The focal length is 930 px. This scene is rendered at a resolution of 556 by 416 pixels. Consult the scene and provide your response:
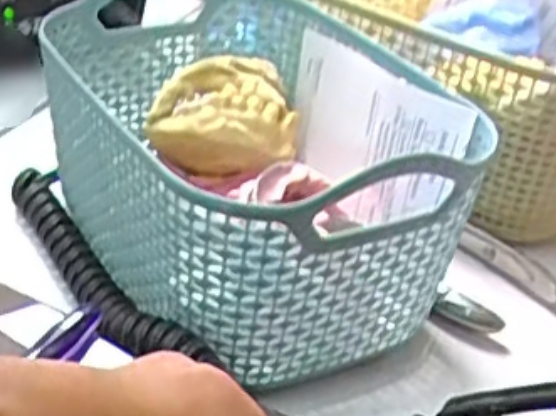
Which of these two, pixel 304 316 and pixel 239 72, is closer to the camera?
pixel 304 316

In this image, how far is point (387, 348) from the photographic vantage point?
0.33 meters

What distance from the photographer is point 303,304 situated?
11.42 inches

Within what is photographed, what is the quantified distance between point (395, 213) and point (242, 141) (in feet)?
0.21

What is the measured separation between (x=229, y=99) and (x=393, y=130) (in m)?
0.07

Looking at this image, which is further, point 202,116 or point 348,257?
point 202,116

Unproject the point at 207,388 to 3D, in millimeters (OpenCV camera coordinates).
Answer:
(-13, 33, 168)

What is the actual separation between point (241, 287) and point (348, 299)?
0.04m

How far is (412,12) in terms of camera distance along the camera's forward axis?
505 mm

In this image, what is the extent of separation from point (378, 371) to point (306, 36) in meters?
0.14

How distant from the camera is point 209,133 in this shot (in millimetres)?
363

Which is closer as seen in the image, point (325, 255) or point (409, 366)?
point (325, 255)

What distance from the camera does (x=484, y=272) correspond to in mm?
397

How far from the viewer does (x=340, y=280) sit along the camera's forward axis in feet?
0.96

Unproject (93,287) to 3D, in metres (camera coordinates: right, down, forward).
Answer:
(-0.067, 0.029, 0.333)

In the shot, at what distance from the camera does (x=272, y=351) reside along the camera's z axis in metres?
0.30

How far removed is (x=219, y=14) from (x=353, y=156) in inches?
3.45

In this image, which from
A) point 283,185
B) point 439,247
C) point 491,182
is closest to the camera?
point 439,247

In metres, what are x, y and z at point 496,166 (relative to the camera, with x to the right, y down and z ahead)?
(0.086, -0.016, 0.388)

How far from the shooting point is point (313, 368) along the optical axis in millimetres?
314

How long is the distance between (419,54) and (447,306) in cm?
10.2

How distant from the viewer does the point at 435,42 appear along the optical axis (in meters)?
0.38

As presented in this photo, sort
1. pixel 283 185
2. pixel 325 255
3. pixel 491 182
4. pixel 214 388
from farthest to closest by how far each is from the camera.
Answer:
pixel 491 182, pixel 283 185, pixel 325 255, pixel 214 388
